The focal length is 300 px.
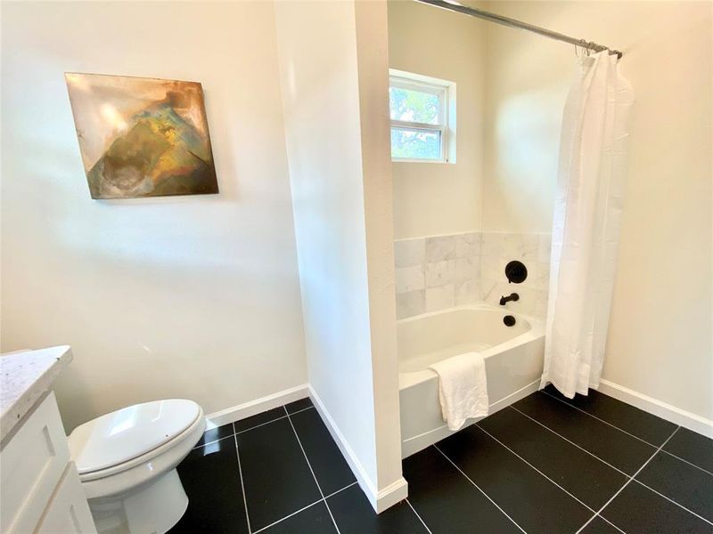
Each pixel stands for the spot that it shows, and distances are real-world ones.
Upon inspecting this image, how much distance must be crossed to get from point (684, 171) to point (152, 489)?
9.11ft

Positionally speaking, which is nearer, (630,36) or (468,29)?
(630,36)

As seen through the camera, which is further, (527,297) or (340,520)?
(527,297)

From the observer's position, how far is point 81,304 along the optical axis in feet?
4.65

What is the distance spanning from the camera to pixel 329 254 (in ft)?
4.48

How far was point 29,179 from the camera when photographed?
4.17 ft

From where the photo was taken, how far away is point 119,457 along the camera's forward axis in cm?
106

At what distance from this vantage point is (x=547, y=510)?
1.20m

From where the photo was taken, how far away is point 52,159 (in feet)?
4.24

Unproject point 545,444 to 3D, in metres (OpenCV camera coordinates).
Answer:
(0.97, 0.91, 1.52)

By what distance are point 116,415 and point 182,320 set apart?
0.49 m

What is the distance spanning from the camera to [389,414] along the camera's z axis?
46.1 inches

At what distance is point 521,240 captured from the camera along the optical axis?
2152mm

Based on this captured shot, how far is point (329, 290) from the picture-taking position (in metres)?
1.43

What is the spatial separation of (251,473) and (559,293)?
1912 mm

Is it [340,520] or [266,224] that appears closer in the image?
[340,520]

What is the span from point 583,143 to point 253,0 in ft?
6.07

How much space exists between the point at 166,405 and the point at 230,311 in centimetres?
54

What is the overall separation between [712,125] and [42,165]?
9.68 feet

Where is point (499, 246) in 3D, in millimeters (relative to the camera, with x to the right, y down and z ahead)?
(1107, -155, 2307)

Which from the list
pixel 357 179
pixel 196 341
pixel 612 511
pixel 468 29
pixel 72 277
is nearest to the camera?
pixel 357 179

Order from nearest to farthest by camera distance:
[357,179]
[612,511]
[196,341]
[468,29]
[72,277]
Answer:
[357,179], [612,511], [72,277], [196,341], [468,29]

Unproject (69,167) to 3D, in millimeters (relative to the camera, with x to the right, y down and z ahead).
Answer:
(-1272, -440, 1318)
